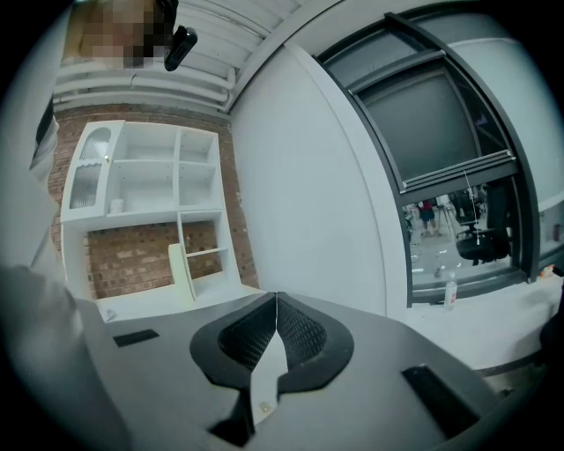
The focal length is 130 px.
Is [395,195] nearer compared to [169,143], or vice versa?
[395,195]

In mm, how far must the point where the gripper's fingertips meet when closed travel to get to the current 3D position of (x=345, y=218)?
569

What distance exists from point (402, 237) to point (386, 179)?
237 millimetres

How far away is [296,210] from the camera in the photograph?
0.771m

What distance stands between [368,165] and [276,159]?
572 millimetres

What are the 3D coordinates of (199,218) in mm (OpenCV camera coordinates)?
(-537, -44, 794)

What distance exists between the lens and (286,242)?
850 mm

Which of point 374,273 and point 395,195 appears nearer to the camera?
point 374,273

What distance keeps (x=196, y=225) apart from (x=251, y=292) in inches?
25.20

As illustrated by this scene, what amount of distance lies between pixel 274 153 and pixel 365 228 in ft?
2.376

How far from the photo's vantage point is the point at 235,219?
1124mm

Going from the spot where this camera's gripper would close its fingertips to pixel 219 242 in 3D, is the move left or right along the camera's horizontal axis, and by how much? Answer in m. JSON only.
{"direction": "left", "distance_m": 0.418}

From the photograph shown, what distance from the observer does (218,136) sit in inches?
44.43

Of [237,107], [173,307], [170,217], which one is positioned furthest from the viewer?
[237,107]

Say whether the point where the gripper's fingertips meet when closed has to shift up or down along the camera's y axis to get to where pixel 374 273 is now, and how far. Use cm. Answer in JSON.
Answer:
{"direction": "down", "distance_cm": 16.0}

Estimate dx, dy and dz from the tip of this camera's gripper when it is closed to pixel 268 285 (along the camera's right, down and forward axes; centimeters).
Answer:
(-10.2, 44.6, 93.7)

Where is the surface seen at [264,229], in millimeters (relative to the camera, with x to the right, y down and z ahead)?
(-126, 30, 990)

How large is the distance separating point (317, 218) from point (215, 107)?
1.626 metres

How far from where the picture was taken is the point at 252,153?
1.009 metres

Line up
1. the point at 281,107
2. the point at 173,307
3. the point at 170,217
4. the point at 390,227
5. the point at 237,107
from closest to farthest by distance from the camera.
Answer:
the point at 390,227 < the point at 173,307 < the point at 170,217 < the point at 281,107 < the point at 237,107

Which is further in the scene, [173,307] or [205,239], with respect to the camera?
[205,239]

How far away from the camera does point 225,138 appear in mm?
1173

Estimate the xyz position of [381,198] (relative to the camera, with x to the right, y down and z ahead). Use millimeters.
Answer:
(400, -108, 458)

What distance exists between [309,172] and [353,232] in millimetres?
386

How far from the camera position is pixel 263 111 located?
0.874 metres

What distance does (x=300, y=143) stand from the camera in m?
0.694

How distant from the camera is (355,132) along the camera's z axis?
18.95 inches
